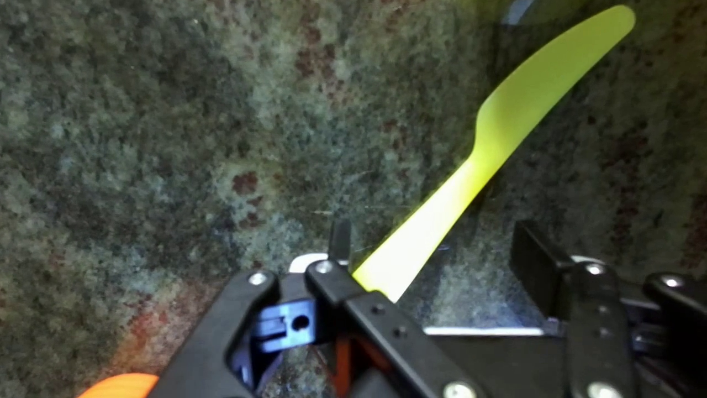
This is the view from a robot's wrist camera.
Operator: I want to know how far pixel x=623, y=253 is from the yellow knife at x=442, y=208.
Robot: ~87 millimetres
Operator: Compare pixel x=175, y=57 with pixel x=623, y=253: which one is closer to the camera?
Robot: pixel x=175, y=57
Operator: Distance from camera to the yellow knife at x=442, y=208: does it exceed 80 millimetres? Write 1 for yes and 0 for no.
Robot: 1
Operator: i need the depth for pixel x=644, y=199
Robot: ~179 millimetres
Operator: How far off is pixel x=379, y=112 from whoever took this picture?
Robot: ~165 millimetres
